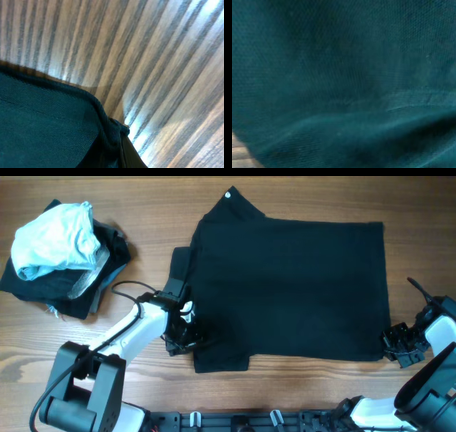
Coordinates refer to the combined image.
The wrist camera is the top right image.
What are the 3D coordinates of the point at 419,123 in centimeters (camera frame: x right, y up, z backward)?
(3.8, -2.0, -11.4)

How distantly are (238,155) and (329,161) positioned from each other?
0.04m

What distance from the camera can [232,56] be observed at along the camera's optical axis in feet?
0.20

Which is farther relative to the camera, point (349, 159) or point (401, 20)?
point (349, 159)

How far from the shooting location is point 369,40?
75 millimetres

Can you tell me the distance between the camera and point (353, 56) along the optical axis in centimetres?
7.6

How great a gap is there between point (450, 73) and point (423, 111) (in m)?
0.02

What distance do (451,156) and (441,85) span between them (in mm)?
76

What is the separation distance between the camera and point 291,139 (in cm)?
9.0

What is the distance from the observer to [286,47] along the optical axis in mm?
66

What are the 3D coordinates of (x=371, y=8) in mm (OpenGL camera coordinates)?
(8, 23, -69)

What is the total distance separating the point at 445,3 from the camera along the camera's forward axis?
7.7cm

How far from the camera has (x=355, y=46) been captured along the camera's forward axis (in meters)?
0.07

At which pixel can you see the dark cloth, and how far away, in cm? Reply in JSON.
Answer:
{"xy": [357, 93], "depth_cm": 8.4}

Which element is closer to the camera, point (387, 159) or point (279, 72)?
point (279, 72)

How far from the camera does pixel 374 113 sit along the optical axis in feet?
0.30

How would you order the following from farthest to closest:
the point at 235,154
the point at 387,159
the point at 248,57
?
1. the point at 387,159
2. the point at 235,154
3. the point at 248,57

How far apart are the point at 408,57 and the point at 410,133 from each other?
47 millimetres
